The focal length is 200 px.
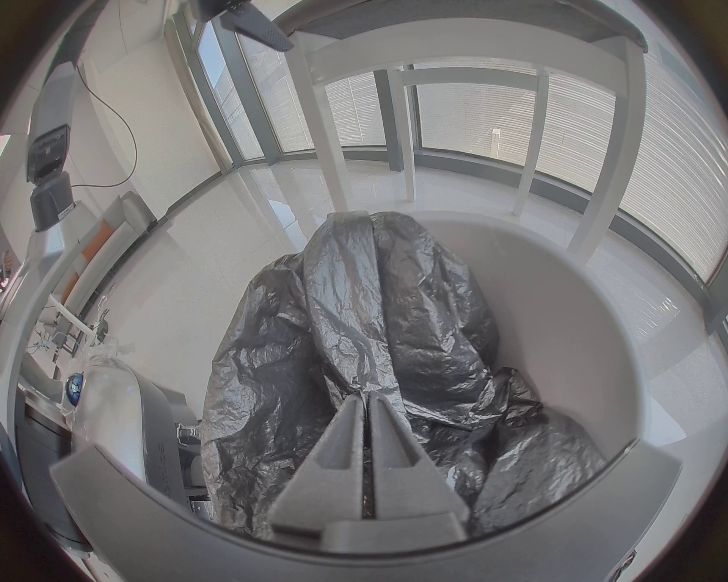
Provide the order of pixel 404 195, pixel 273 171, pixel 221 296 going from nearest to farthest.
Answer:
pixel 221 296
pixel 404 195
pixel 273 171

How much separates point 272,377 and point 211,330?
493 millimetres

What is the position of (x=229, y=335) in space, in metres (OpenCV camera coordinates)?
(-0.078, 0.026, 0.099)

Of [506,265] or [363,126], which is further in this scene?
[363,126]

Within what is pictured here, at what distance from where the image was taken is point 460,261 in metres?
0.123

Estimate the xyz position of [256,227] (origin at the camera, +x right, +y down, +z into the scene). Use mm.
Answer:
(-455, -269, 747)

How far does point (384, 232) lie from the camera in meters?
0.112

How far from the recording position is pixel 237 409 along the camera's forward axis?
80 mm

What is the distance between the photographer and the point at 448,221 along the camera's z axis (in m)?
0.120

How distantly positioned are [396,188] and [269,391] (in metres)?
0.751

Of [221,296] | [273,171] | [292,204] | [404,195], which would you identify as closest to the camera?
[221,296]

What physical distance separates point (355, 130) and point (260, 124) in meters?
1.085

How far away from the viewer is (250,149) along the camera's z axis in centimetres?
188.6

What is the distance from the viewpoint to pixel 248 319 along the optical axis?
105 mm

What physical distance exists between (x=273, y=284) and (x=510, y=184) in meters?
0.817

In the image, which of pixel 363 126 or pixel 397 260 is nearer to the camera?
pixel 397 260

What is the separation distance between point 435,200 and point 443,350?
1.946ft

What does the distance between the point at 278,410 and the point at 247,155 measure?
3107 millimetres

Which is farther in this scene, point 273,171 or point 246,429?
point 273,171

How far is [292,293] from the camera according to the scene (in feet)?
0.397

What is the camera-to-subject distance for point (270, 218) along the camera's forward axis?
764 millimetres

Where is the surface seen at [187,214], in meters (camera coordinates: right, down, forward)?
(-1.659, -0.721, 1.393)

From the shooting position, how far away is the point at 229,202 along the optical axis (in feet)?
3.734
